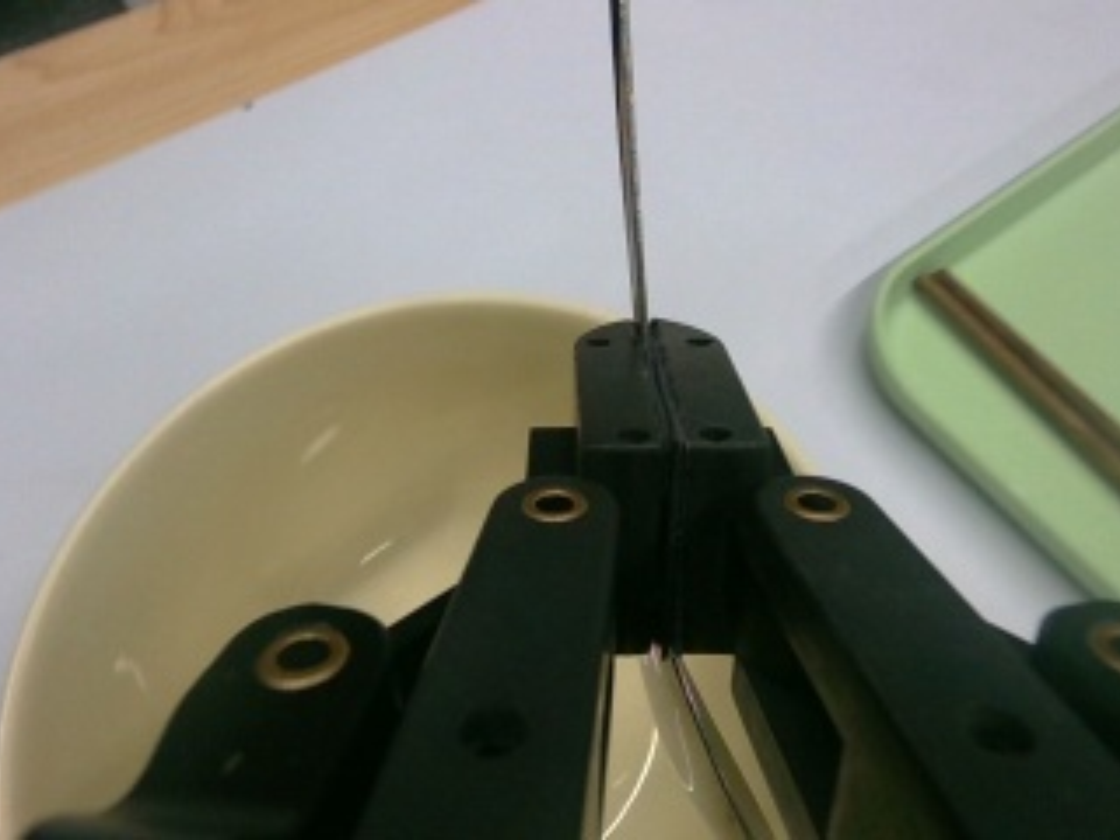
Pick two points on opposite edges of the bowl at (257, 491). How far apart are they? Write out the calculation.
Physical span ≈ 10.6 cm
Edges: (3, 693), (592, 315)
Apparent span = √((592 − 3)² + (693 − 315)²) = 700 px
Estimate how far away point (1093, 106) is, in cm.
28.4
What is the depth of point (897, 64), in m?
0.289
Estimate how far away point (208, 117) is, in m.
0.276
